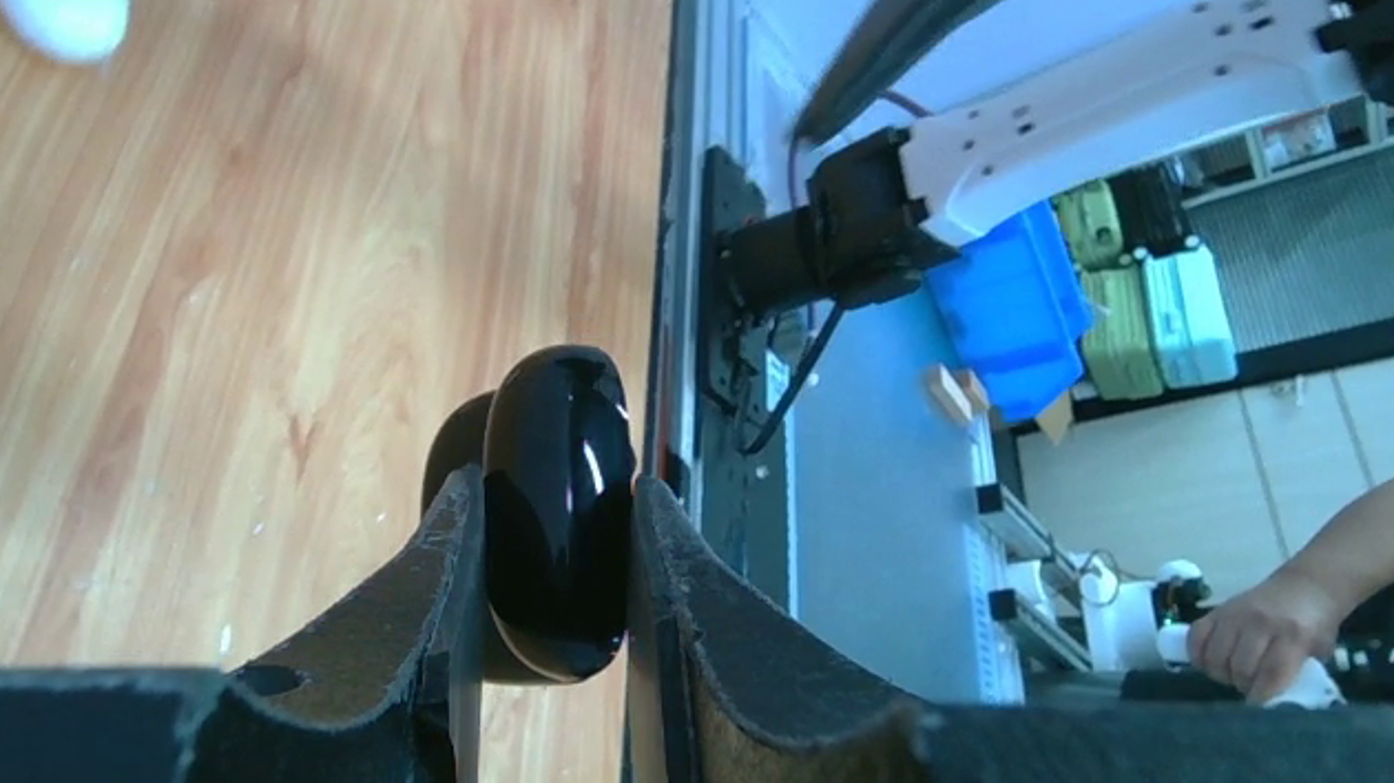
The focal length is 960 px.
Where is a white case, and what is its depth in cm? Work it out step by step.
Location: (1191, 324)
Edges: (1172, 254), (1204, 383)
Span in the image = sqrt((1204 - 1172)**2 + (383 - 254)**2) = 133 px
Physical span ~ 53.2 cm
Distance from the camera = focal length * physical span / span in the image = 960 * 53.2 / 133 = 384.0 cm
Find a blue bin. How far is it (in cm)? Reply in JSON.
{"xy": [1007, 295], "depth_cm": 96.7}
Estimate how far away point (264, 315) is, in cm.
35.2
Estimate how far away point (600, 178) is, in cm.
56.2
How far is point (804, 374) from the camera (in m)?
0.656
